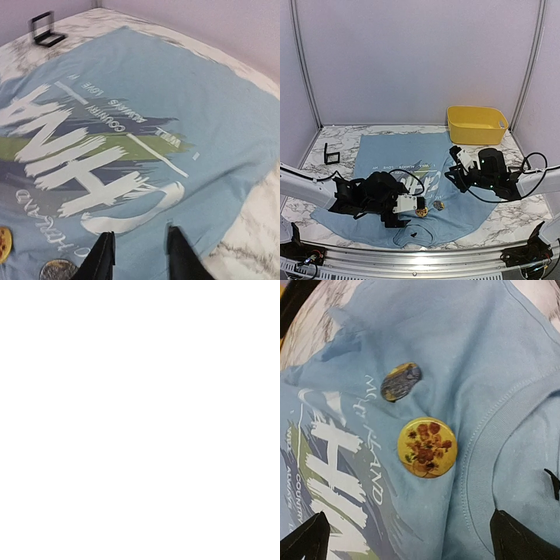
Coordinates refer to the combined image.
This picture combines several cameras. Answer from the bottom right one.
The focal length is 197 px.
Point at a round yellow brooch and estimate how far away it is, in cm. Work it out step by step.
Pixel: (427, 447)
Edge pixels: (427, 417), (427, 478)
Size in pixels = 478 - 417 = 61 px
Real size ≈ 4.5 cm
Distance = focal length · real size / size in pixels = 197 · 4.5 / 61 = 14.5 cm
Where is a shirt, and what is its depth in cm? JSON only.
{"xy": [480, 367], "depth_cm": 14.7}
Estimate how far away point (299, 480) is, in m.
0.247
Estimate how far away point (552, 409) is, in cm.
11.5
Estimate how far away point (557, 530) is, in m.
0.092
